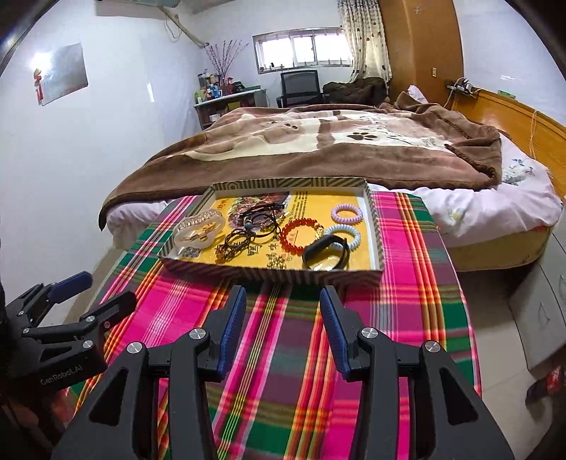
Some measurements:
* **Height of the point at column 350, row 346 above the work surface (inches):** 6
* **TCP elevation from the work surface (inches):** 4
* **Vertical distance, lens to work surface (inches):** 9
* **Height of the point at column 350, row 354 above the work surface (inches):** 6
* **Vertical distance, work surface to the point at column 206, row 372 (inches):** 6
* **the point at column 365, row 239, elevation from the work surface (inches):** 0
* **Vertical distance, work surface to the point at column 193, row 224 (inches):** 2
